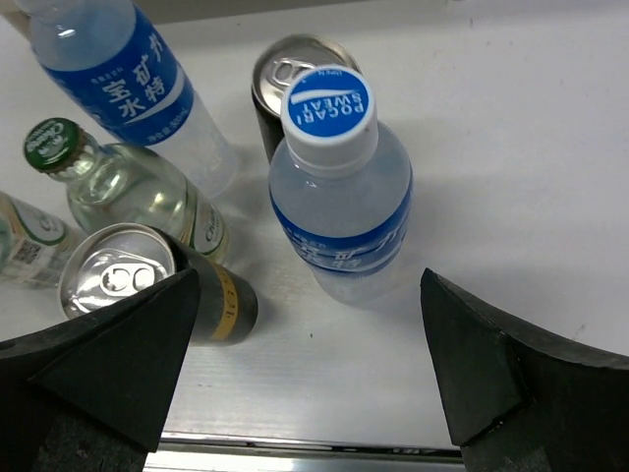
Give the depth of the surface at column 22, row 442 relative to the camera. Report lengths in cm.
Looks like 6.7 centimeters.
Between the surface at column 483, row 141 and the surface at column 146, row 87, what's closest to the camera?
The surface at column 146, row 87 is in front.
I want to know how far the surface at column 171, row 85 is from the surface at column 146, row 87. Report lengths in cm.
Looks like 1.9 centimeters.
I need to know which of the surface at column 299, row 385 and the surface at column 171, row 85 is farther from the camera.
My answer is the surface at column 299, row 385.
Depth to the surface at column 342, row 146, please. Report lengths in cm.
It's 11.5 centimeters away.
